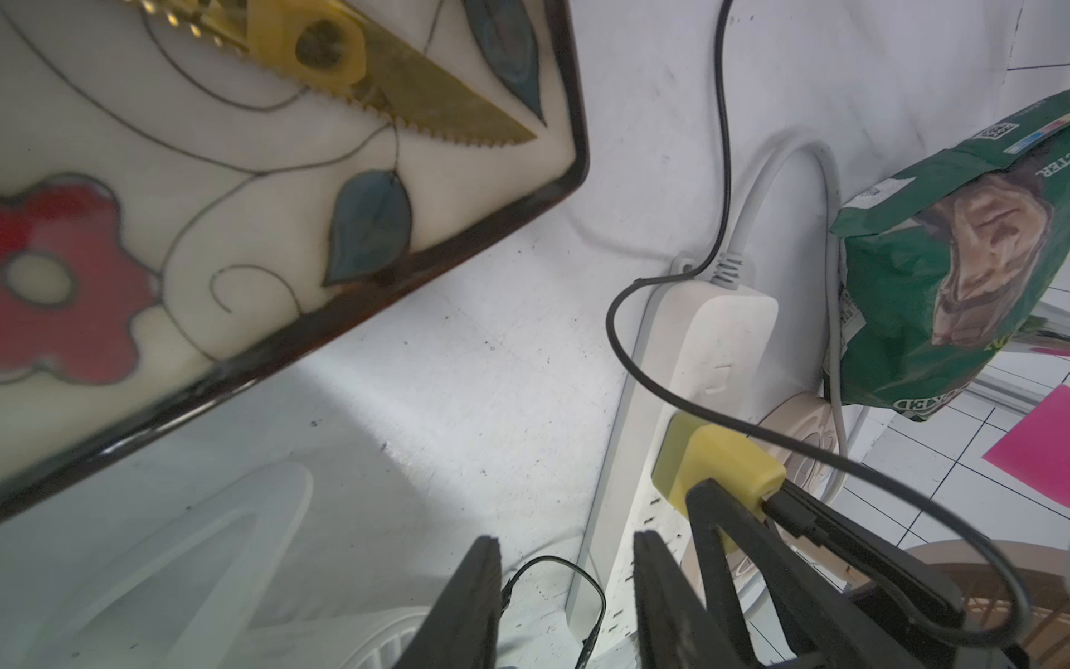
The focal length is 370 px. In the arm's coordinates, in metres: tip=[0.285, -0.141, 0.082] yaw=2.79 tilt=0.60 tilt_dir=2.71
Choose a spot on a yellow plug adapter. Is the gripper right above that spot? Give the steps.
Yellow plug adapter: pixel (719, 464)
Where the gripper would land: (446, 404)
Gap right in the picture ~ 0.098 m
Gap up in the picture ~ -0.039 m
Picture right, in the arm's axes = (cos(yaw), sin(yaw)) = (cos(2.79), sin(2.79)) = (-0.939, 0.344)
Picture up, in the arm's axes = (-sin(yaw), cos(yaw)) = (-0.344, -0.939)
Move = gap right * picture right + gap up * picture up = 0.098 * (-0.939, 0.344) + (-0.039) * (-0.344, -0.939) = (-0.079, 0.070) m
New position = tip + move = (0.285, -0.141) + (-0.079, 0.070) = (0.206, -0.071) m
Length of the move = sqrt((-0.079)**2 + 0.070**2) = 0.106 m
Lined up (within 0.02 m)? 0.106 >= 0.02, so no
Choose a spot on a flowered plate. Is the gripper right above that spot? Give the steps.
Flowered plate: pixel (573, 173)
Where the gripper would land: (446, 404)
Gap right in the picture ~ 0.045 m
Gap up in the picture ~ 0.074 m
Picture right, in the arm's axes = (cos(yaw), sin(yaw)) = (cos(2.79), sin(2.79)) = (-0.939, 0.344)
Picture up, in the arm's axes = (-sin(yaw), cos(yaw)) = (-0.344, -0.939)
Move = gap right * picture right + gap up * picture up = 0.045 * (-0.939, 0.344) + 0.074 * (-0.344, -0.939) = (-0.068, -0.054) m
New position = tip + move = (0.285, -0.141) + (-0.068, -0.054) = (0.217, -0.195) m
Length of the move = sqrt((-0.068)**2 + (-0.054)**2) = 0.087 m
Lined up (within 0.02 m)? 0.087 >= 0.02, so no
